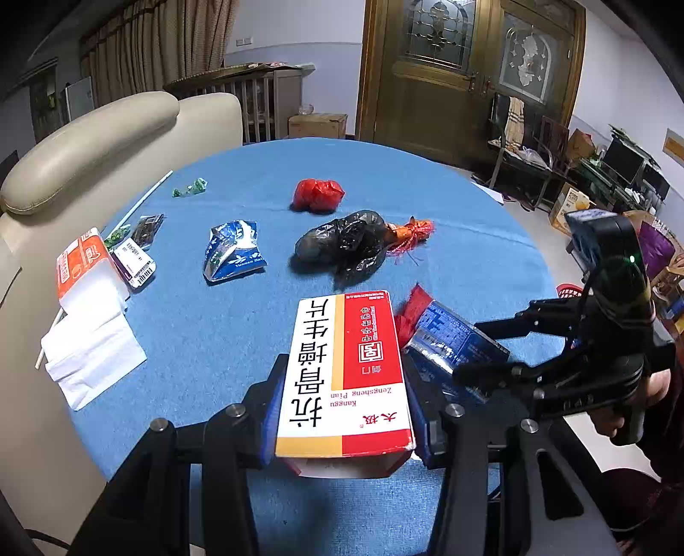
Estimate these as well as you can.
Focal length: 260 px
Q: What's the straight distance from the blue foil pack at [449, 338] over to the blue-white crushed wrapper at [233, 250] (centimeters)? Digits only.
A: 26
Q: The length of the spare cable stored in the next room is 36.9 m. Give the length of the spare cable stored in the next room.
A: 36.9 m
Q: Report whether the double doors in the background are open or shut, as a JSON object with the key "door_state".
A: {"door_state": "shut"}
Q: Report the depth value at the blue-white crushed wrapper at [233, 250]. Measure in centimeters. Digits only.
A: 30
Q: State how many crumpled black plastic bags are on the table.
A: One black bag
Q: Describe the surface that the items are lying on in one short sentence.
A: The items are lying on a round table covered with a blue cloth.
